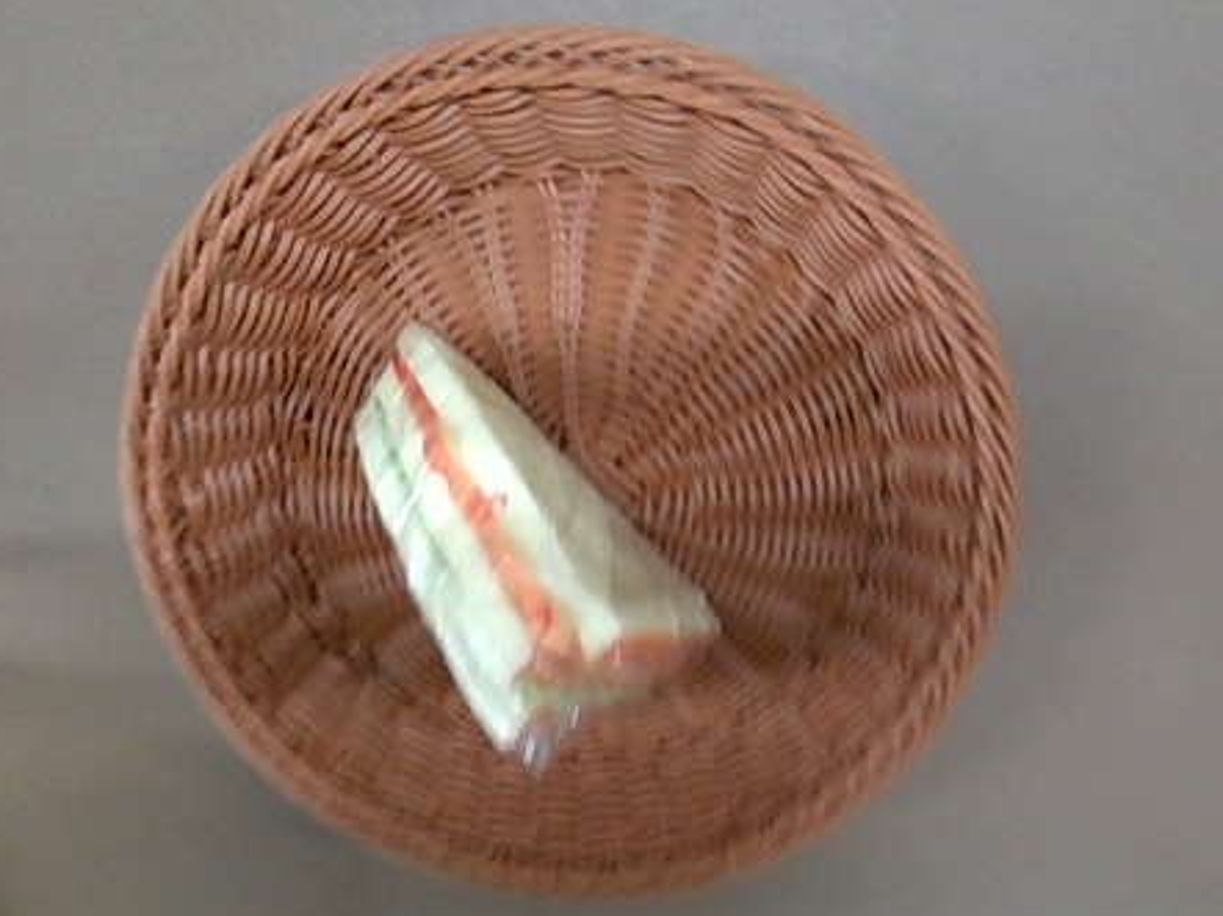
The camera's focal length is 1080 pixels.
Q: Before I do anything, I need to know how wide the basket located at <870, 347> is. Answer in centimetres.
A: Around 28.6 centimetres.
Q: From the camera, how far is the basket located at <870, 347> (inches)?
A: Around 14.3 inches.
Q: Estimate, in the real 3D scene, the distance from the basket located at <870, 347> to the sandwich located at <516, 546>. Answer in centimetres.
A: Around 14.6 centimetres.
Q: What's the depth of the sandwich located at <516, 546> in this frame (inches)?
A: Around 12.0 inches.
